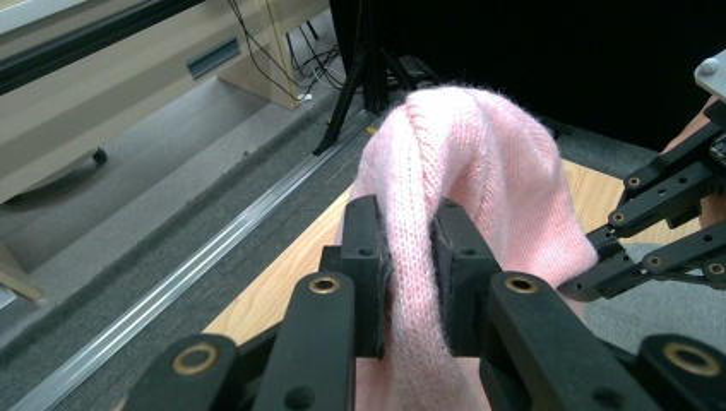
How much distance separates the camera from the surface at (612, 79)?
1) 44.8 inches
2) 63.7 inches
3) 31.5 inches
1) 44.8 inches
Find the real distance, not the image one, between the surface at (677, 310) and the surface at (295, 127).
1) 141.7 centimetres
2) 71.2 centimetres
1) 141.7 centimetres
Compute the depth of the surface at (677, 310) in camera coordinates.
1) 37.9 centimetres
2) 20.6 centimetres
1) 37.9 centimetres
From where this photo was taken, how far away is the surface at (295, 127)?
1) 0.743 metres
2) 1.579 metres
2) 1.579 metres
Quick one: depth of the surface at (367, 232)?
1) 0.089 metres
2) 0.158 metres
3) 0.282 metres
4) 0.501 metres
1) 0.089 metres
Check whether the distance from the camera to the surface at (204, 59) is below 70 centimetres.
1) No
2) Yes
1) No
